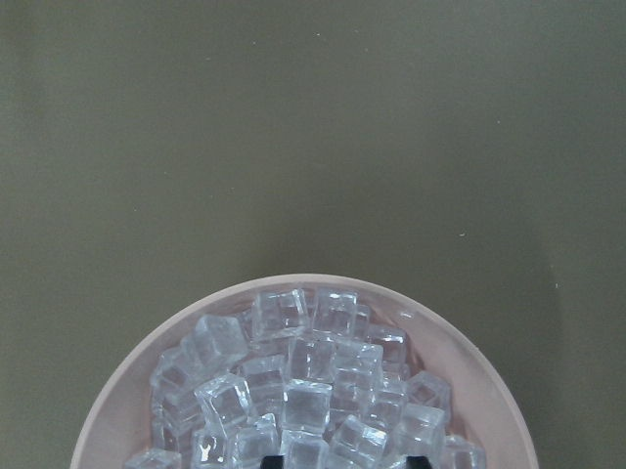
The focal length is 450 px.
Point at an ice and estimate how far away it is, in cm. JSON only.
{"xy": [307, 400], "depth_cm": 22.8}
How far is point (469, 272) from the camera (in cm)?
29.7
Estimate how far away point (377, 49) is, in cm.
30.6
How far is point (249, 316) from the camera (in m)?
0.225
